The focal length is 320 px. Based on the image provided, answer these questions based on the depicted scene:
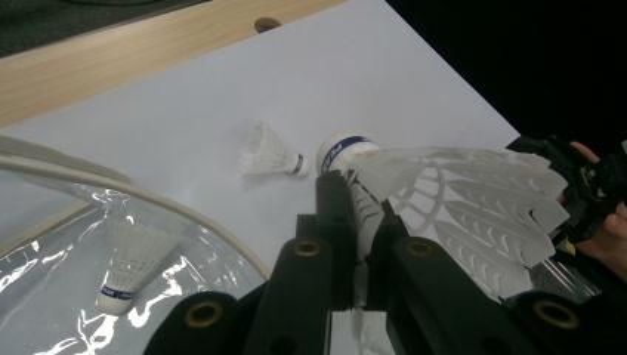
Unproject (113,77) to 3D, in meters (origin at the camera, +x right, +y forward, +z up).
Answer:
(-0.248, 0.394, 0.124)

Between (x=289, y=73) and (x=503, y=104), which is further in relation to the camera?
(x=503, y=104)

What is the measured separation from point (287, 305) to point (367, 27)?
59.7cm

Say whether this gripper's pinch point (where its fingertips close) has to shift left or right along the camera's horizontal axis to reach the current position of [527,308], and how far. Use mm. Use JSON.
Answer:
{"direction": "right", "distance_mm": 28}

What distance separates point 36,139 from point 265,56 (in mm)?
287

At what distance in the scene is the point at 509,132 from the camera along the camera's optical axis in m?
0.575

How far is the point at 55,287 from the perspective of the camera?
0.280m

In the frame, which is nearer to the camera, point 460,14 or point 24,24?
point 460,14

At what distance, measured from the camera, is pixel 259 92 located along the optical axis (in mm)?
433

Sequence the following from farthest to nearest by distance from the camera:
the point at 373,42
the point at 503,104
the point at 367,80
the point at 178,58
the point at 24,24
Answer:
the point at 24,24, the point at 503,104, the point at 373,42, the point at 367,80, the point at 178,58

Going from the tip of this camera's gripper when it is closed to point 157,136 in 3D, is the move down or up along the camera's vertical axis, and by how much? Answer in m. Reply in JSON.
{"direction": "up", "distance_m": 0.054}

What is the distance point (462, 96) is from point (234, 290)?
19.65 inches

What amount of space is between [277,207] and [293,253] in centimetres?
30.8

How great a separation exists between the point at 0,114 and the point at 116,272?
0.214 metres

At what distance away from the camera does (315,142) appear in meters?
0.431

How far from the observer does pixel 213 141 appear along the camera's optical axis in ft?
1.256

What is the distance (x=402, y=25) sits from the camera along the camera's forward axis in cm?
60.2

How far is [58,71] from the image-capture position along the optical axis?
14.72 inches

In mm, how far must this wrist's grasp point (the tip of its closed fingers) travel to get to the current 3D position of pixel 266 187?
276

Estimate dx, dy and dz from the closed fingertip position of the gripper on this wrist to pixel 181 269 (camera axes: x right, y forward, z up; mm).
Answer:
(-140, 200, -83)

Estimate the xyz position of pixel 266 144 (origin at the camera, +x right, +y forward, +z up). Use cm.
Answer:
(-5.0, 34.3, 3.6)

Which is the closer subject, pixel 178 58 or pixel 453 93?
pixel 178 58

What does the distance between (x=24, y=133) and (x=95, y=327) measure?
20.5 centimetres

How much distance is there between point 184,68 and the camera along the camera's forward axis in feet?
1.345

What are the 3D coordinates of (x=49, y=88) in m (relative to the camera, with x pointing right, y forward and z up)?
(-0.301, 0.362, 0.102)

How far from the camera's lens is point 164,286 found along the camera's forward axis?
303 mm

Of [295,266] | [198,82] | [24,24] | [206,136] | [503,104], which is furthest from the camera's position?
[24,24]
